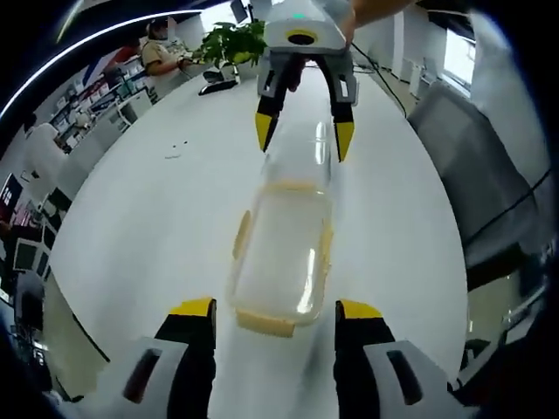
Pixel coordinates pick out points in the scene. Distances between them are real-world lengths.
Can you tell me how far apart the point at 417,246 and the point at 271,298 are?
0.677 feet

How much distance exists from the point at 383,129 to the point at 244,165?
1.087 ft

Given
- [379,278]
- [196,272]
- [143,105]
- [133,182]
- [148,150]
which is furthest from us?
[143,105]

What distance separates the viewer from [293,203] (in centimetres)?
25.9

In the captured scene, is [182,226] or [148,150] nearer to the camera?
[182,226]

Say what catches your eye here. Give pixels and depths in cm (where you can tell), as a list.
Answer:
- clear plastic food container (283,253)
- white desk (148,218): 28.2 cm
- potted plant (230,39)

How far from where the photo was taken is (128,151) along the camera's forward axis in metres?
0.472

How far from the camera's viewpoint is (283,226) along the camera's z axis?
9.50 inches

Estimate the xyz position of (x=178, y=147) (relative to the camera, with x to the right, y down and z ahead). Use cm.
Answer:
(-24.5, -17.0, 39.4)

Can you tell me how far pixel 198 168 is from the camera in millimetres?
332

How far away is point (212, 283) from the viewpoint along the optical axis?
0.689ft

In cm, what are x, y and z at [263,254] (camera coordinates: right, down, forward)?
(-1.6, 4.7, 22.4)

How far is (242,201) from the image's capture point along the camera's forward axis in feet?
0.897

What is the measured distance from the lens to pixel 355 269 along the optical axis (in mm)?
199

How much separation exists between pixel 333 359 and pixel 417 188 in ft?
0.953

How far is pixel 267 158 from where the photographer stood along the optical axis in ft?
1.047

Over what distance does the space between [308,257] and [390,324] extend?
0.439 feet

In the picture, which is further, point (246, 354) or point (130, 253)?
point (130, 253)
